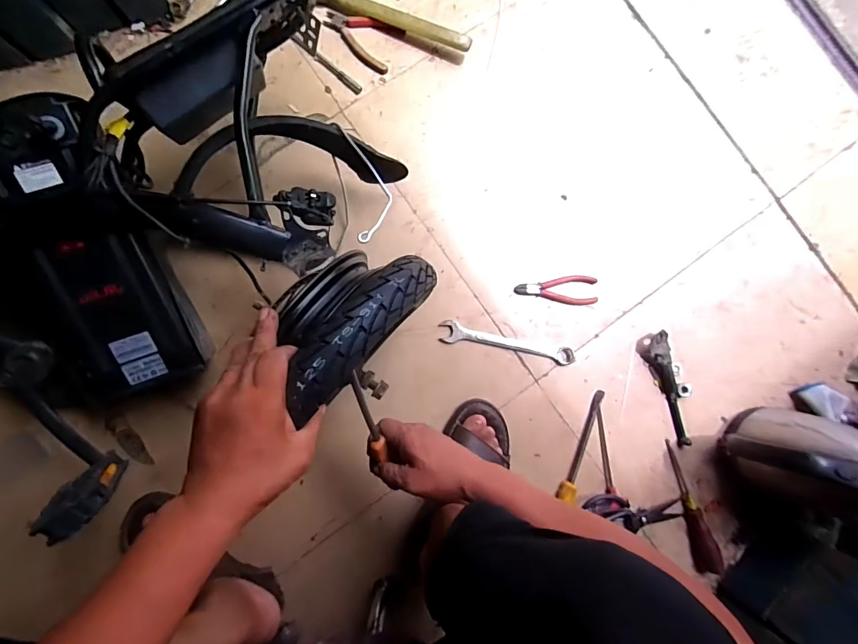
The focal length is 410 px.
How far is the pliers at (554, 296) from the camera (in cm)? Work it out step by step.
Edges: (519, 284), (595, 284)
Physical size across the line of sight ≈ 13.6 cm
Size in pixels = 595 − 519 = 76 px
Depth = focal length × physical size ÷ size in pixels = 410 × 13.6 ÷ 76 = 73.4 cm
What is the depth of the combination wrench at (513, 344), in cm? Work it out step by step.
Edges: (439, 327), (574, 353)
Physical size across the line of sight ≈ 24.3 cm
Size in pixels = √((574 − 439)² + (353 − 327)²) = 137 px
Depth = focal length × physical size ÷ size in pixels = 410 × 24.3 ÷ 137 = 72.7 cm
